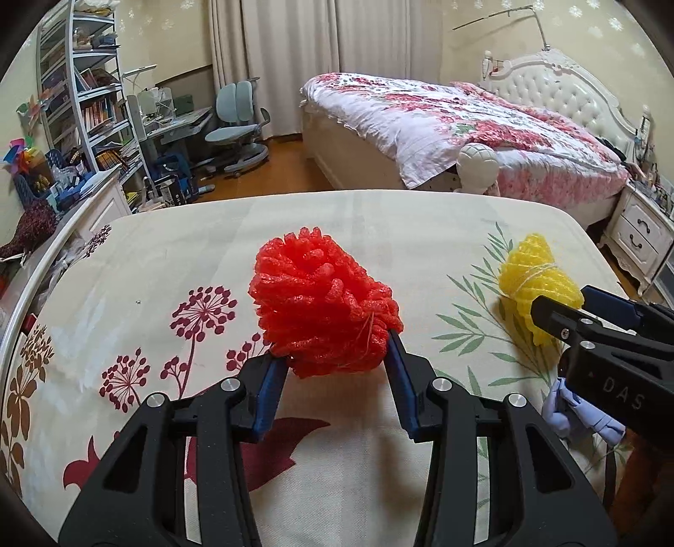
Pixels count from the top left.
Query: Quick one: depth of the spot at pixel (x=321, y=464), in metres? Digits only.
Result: 0.102
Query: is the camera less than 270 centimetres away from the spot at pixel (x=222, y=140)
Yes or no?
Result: Yes
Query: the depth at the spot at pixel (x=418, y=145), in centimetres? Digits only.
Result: 50.2
